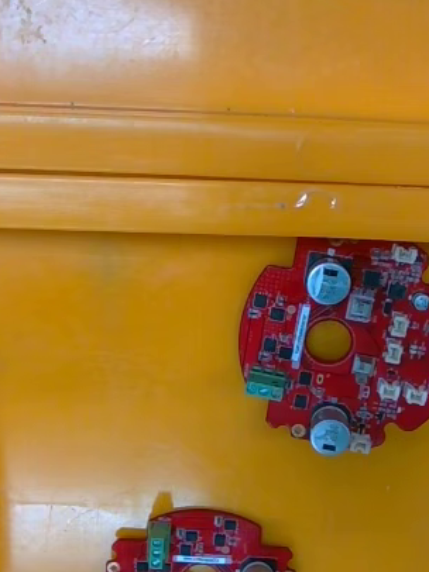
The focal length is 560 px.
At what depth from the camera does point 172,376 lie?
23.9 cm

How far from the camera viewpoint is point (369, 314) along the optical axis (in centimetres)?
22.0

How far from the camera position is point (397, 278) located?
21.5 cm

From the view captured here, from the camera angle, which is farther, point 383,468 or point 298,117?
point 383,468

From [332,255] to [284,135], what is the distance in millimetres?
73

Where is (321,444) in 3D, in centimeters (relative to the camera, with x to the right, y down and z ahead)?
(4.3, 6.4, 21.7)

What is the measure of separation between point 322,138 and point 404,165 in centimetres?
2.4

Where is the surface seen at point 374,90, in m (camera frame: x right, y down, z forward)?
(0.060, -0.073, 0.211)

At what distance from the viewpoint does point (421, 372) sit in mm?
219

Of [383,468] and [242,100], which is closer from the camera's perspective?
[242,100]

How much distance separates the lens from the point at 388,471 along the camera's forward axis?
0.247m

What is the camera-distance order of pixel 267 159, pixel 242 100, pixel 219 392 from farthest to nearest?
1. pixel 219 392
2. pixel 242 100
3. pixel 267 159

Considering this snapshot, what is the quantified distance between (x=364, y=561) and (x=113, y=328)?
167 mm

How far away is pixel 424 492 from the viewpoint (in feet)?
0.819

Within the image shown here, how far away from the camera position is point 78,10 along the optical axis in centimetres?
20.7

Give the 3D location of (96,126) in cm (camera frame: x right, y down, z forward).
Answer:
(-3.1, -4.3, 15.4)

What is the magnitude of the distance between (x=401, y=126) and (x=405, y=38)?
0.073 metres

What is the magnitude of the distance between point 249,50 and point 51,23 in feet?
0.234

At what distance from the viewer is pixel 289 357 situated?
0.229 meters

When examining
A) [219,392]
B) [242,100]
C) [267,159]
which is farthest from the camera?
[219,392]

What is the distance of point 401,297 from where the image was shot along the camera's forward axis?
0.216 metres

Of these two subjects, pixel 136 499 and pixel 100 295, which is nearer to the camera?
pixel 100 295

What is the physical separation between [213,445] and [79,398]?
0.207 ft
